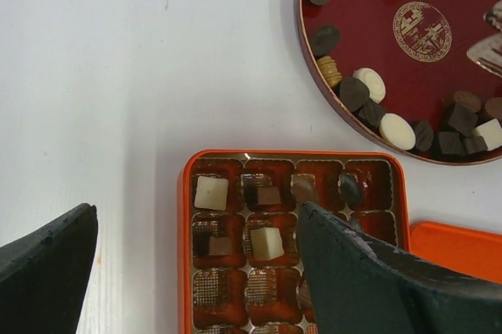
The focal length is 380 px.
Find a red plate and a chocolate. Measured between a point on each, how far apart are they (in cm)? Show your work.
Red plate: at (426, 69), depth: about 39.5 cm
Chocolate: at (354, 93), depth: about 35.8 cm
Gap in the image plane: about 9.7 cm
Depth gap = 39.5 - 35.8 = 3.7 cm
Distance = sqrt(gap in the image plane^2 + depth gap^2) = sqrt(9.7^2 + 3.7^2) = 10.4 cm
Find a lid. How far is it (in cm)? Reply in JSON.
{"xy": [498, 258], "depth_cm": 37.2}
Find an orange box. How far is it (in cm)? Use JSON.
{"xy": [235, 281], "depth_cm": 30.8}
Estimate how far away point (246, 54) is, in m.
0.37
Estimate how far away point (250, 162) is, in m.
0.31
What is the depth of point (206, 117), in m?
0.35
